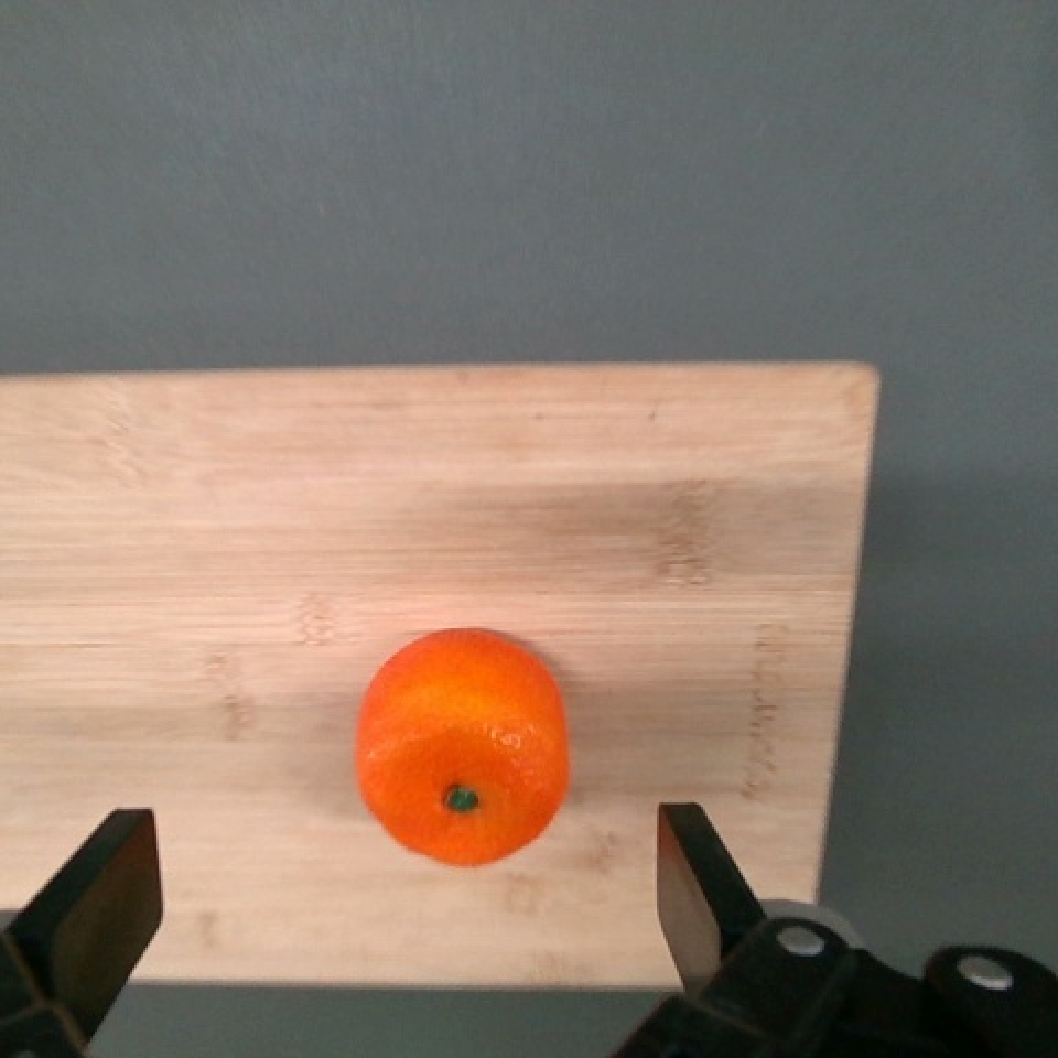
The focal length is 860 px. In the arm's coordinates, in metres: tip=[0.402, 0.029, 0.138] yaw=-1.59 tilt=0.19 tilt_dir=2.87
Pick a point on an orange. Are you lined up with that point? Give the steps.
Orange: pixel (463, 746)
Where the gripper would land: (445, 655)
Offset right in the picture ~ 0.006 m
Offset up in the picture ~ -0.020 m
Picture right, in the arm's axes = (cos(yaw), sin(yaw)) = (cos(-1.59), sin(-1.59)) = (-0.019, -1.000)
Picture up, in the arm's axes = (-sin(yaw), cos(yaw)) = (1.000, -0.019)
Move = offset right * picture right + offset up * picture up = 0.006 * (-0.019, -1.000) + (-0.020) * (1.000, -0.019) = (-0.020, -0.006) m
Target = tip + move = (0.402, 0.029) + (-0.020, -0.006) = (0.382, 0.023) m
Length of the move = sqrt((-0.020)**2 + (-0.006)**2) = 0.021 m
Lined up (within 0.02 m)? 0.021 >= 0.02, so no
